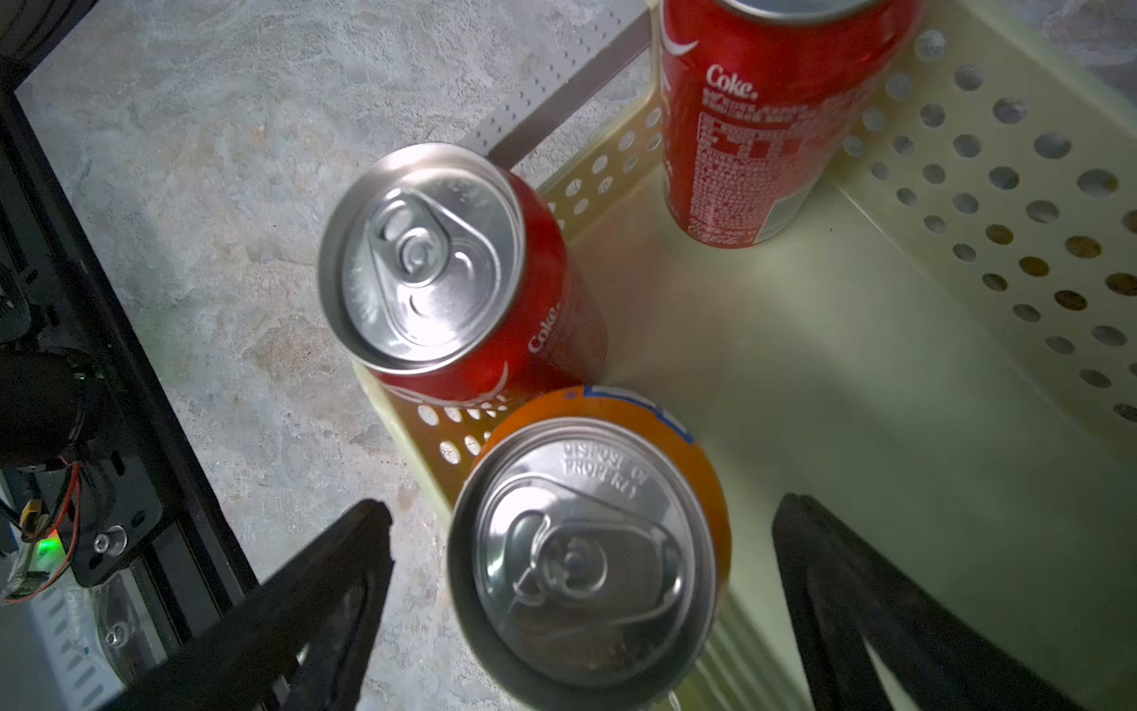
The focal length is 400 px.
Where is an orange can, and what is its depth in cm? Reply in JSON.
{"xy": [590, 551], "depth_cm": 7.8}
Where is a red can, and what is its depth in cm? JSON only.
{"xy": [456, 297], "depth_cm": 9.8}
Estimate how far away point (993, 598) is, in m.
0.15
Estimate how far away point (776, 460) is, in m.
0.18
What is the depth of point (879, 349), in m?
0.18
